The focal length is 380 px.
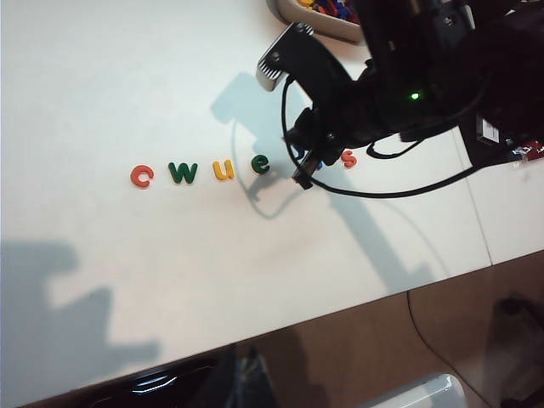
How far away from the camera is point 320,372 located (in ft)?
4.20

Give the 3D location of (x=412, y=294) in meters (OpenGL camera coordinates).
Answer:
(0.520, -0.349, -1.510)

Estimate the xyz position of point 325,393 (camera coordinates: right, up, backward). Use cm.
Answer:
(15.3, -62.0, -127.3)

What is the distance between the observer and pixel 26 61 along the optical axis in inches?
16.09

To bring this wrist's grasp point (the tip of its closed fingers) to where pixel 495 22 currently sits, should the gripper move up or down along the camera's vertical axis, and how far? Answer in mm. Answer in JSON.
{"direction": "up", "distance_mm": 145}

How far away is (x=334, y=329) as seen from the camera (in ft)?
4.39

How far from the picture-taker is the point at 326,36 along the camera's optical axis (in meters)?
0.59

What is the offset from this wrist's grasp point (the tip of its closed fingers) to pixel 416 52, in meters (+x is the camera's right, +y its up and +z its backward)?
(0.106, 0.147, -0.181)

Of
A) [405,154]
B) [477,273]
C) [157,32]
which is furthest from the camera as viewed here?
[477,273]

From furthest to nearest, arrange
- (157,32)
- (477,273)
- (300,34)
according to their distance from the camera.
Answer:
1. (477,273)
2. (157,32)
3. (300,34)

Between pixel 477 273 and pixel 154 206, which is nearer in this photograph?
pixel 154 206

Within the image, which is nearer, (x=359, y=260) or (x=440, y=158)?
(x=359, y=260)

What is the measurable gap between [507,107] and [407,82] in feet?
0.24

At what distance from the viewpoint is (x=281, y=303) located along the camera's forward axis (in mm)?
460

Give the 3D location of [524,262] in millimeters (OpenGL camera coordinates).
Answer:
(1144, -267, -1814)

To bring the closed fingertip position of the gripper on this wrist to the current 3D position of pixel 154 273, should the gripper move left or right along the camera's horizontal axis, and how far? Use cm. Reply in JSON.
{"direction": "left", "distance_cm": 12.4}

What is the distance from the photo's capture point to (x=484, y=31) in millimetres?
230

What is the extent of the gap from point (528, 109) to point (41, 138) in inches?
16.79

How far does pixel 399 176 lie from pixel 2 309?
1.676 ft

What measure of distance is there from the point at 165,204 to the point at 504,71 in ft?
1.11

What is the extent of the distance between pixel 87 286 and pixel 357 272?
320mm

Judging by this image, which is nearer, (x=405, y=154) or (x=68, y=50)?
(x=68, y=50)

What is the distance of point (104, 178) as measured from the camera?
16.29 inches

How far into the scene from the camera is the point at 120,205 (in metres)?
0.41

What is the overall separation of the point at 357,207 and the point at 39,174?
381mm

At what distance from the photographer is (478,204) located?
0.64 meters

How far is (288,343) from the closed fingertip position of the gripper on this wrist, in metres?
1.24
